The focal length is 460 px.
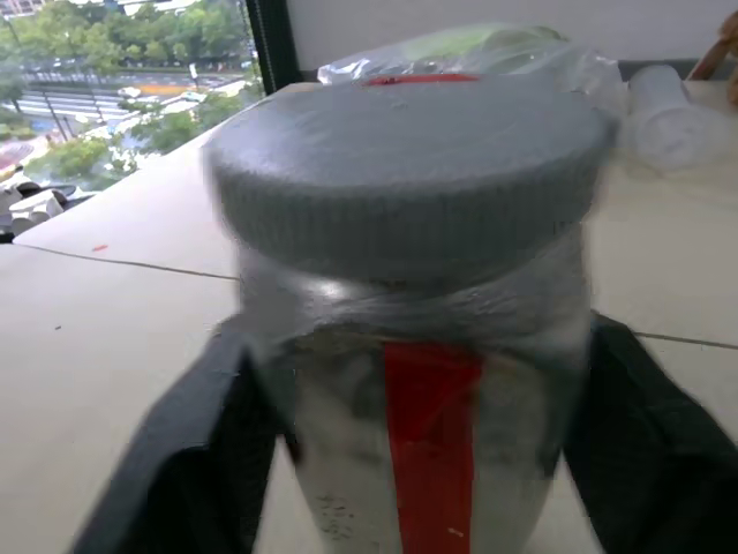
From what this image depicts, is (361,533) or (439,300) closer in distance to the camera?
(439,300)

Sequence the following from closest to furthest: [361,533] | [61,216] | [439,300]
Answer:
[439,300] → [361,533] → [61,216]

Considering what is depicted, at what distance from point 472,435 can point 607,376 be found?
0.87 inches

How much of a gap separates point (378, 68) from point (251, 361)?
1.159ft

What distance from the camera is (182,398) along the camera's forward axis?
0.203 feet

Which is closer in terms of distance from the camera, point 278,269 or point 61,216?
point 278,269

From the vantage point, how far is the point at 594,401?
0.219 feet

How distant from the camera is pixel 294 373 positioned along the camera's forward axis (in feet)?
0.203

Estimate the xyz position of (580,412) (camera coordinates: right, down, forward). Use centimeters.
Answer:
(3.2, 2.0, 6.8)

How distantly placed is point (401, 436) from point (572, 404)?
0.027 meters

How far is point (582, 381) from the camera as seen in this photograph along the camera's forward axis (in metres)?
0.067

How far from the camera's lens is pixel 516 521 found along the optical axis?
0.075 meters

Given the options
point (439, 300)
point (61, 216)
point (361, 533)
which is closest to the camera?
point (439, 300)

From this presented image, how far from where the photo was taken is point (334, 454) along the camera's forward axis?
68mm

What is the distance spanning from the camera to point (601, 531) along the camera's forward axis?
0.067 meters

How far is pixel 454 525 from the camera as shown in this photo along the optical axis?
7.0cm

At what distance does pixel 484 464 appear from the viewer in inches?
2.53

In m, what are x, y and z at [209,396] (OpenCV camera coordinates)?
(-0.021, 0.016, 0.061)

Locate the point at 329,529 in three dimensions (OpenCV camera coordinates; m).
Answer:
(-0.007, 0.043, 0.076)
